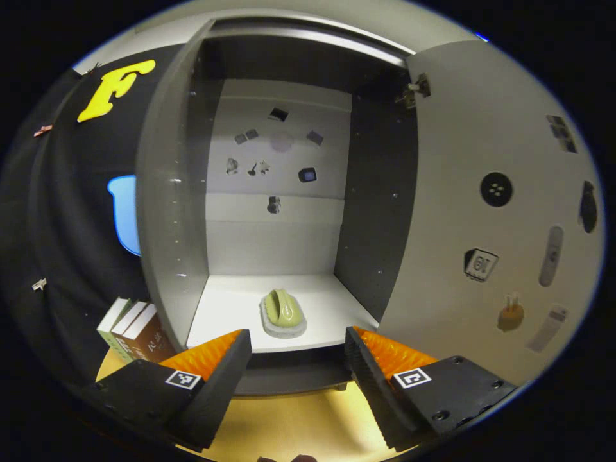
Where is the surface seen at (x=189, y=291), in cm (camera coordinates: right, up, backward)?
(-21.4, -12.6, -31.4)

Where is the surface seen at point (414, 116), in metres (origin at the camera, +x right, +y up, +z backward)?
(0.189, 0.226, -0.271)

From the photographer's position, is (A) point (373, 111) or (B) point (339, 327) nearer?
(B) point (339, 327)

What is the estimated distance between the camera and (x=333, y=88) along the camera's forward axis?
0.468 meters

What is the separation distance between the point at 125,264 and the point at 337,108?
0.908 meters

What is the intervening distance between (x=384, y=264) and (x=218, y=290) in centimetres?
36.7

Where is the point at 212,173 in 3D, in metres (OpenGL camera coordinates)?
(-0.232, 0.162, -0.448)

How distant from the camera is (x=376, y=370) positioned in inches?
3.17

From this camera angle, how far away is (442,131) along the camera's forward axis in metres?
0.210

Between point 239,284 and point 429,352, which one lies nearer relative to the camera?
point 429,352

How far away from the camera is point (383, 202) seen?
0.378 metres

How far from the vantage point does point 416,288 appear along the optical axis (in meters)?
0.256

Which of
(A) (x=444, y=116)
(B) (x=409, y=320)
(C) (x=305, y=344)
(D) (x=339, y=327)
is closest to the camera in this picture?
(A) (x=444, y=116)

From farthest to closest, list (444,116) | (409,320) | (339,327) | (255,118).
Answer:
(255,118) > (339,327) > (409,320) > (444,116)

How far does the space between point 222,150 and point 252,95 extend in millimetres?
198

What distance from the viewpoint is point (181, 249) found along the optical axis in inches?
11.42

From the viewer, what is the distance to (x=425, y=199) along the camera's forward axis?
0.845 feet

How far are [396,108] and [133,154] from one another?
2.468ft

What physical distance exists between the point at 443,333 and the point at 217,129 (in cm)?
63.8

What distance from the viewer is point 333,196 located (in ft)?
1.822

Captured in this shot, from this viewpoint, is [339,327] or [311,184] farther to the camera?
[311,184]

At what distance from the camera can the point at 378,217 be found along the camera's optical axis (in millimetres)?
392

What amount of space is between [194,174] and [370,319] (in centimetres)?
47.8
